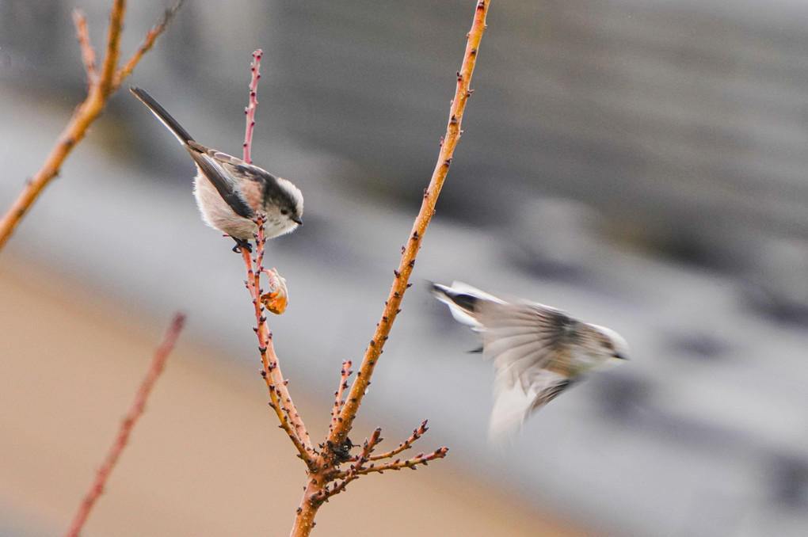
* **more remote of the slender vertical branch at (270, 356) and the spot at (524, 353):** the spot at (524, 353)
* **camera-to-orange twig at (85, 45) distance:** 57.5 cm
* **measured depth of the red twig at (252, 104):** 75.1 cm
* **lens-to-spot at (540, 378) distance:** 86.9 cm
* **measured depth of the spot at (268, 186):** 92.1 cm
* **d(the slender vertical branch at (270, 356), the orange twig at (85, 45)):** 24.0 cm
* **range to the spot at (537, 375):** 86.7 cm
